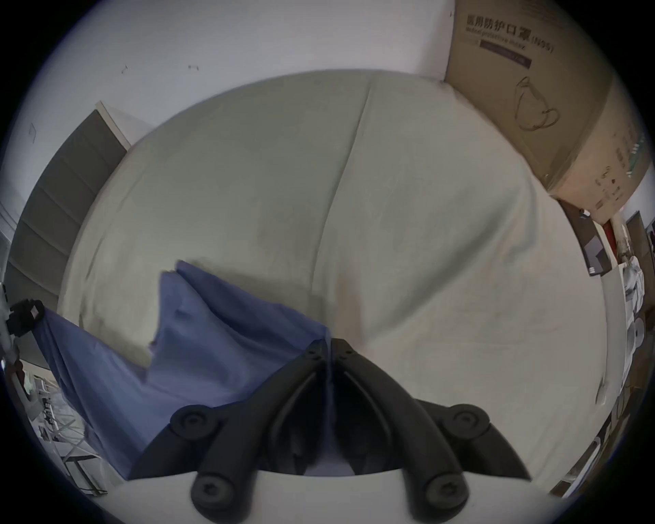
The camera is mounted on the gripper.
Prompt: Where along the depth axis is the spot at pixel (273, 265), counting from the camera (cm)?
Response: The depth is 16 cm.

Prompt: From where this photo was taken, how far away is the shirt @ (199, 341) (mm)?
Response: The shirt @ (199, 341) sits about 136 mm away.

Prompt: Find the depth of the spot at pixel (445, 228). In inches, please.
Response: It's about 6 in away.

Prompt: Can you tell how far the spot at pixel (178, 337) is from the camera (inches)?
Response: Roughly 5 in from the viewpoint.

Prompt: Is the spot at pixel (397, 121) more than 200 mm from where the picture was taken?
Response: yes

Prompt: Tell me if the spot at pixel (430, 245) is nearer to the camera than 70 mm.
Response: no

